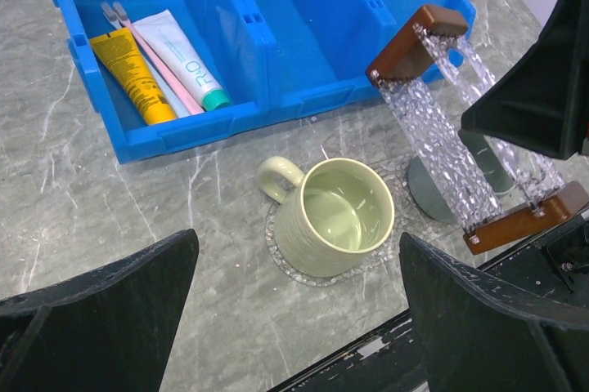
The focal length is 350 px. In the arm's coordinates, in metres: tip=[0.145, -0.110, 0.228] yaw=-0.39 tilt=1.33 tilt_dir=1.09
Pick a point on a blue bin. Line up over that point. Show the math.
Blue bin: pixel (287, 51)
Spot straight below the gripper: (231, 306)
Gap right in the image ≈ 0.040 m
Gap up in the image ≈ 0.334 m
Image right, in the arm's axes = (cos(yaw), sin(yaw)) = (cos(-0.39), sin(-0.39)) = (0.925, -0.380)
Image up, in the arm's axes = (-sin(yaw), cos(yaw)) = (0.380, 0.925)
Move = gap right · image right + gap up · image up = 0.040 · (0.925, -0.380) + 0.334 · (0.380, 0.925) = (0.164, 0.294) m
Goal = tip + move = (0.145, -0.110) + (0.164, 0.294) = (0.309, 0.184) m
Distance to move = √(0.164² + 0.294²) = 0.337 m
Lined up to begin with (within 0.02 m)? 0.337 ≥ 0.02, so no
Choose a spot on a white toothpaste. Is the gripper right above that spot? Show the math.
White toothpaste: pixel (159, 28)
Spot straight below the gripper: (231, 306)
Gap right in the image ≈ -0.117 m
Gap up in the image ≈ 0.305 m
Image right, in the arm's axes = (cos(yaw), sin(yaw)) = (cos(-0.39), sin(-0.39)) = (0.925, -0.380)
Image up, in the arm's axes = (-sin(yaw), cos(yaw)) = (0.380, 0.925)
Move = gap right · image right + gap up · image up = -0.117 · (0.925, -0.380) + 0.305 · (0.380, 0.925) = (0.008, 0.327) m
Goal = tip + move = (0.145, -0.110) + (0.008, 0.327) = (0.153, 0.217) m
Distance to move = √(0.008² + 0.327²) = 0.327 m
Lined up (within 0.02 m)? 0.327 ≥ 0.02, so no
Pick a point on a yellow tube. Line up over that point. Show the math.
Yellow tube: pixel (116, 48)
Spot straight below the gripper: (231, 306)
Gap right in the image ≈ -0.153 m
Gap up in the image ≈ 0.260 m
Image right, in the arm's axes = (cos(yaw), sin(yaw)) = (cos(-0.39), sin(-0.39)) = (0.925, -0.380)
Image up, in the arm's axes = (-sin(yaw), cos(yaw)) = (0.380, 0.925)
Move = gap right · image right + gap up · image up = -0.153 · (0.925, -0.380) + 0.260 · (0.380, 0.925) = (-0.043, 0.299) m
Goal = tip + move = (0.145, -0.110) + (-0.043, 0.299) = (0.102, 0.189) m
Distance to move = √((-0.043)² + 0.299²) = 0.302 m
Lined up to begin with (within 0.02 m)? 0.302 ≥ 0.02, so no
